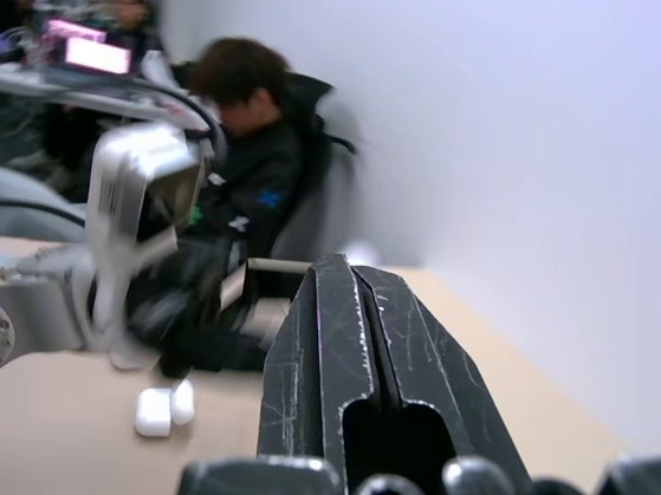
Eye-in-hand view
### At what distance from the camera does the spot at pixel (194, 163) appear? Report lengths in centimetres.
22.0cm

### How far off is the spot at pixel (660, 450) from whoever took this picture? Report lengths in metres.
0.570m

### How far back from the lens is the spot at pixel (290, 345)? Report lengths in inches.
2.7in

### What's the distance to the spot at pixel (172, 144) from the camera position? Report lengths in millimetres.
213mm

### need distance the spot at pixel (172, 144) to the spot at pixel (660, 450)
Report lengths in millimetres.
661mm

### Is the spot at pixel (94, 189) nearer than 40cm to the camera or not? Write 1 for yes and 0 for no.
1

